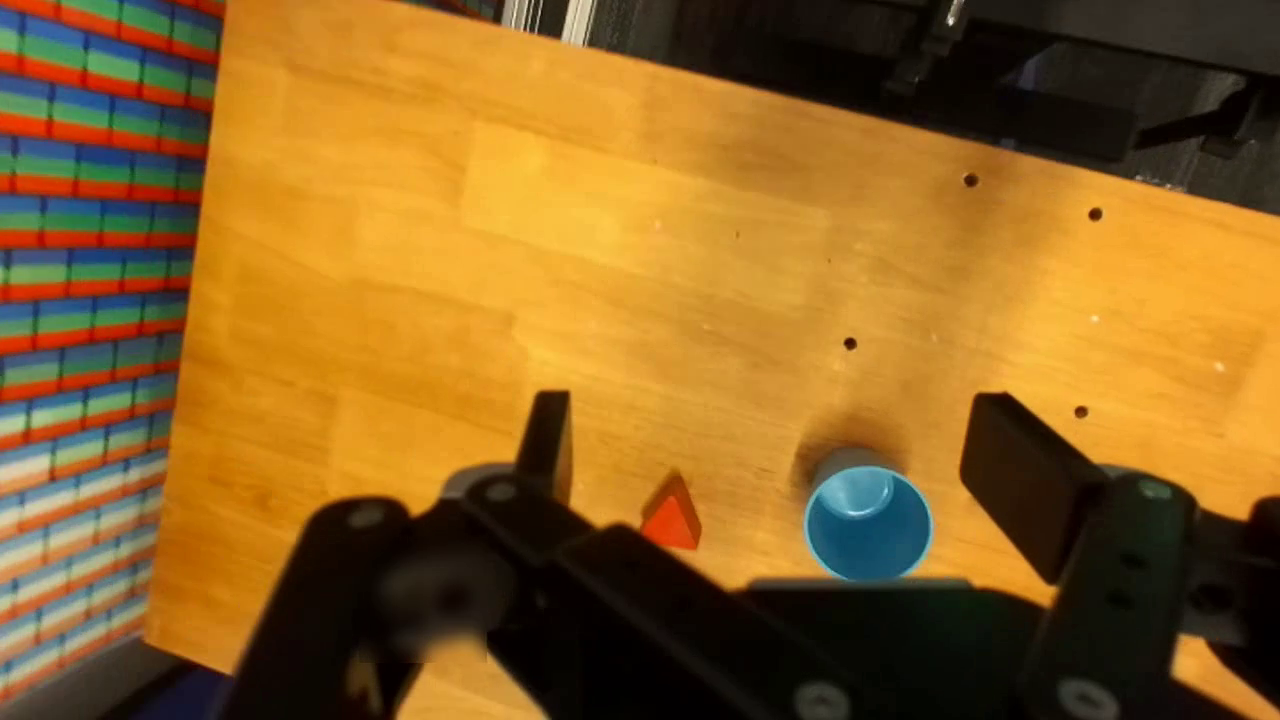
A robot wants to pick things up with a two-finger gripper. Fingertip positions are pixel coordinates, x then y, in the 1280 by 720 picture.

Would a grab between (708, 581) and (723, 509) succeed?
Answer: No

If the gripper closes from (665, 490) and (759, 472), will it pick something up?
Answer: No

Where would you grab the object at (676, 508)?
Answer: [[674, 550], [683, 457]]

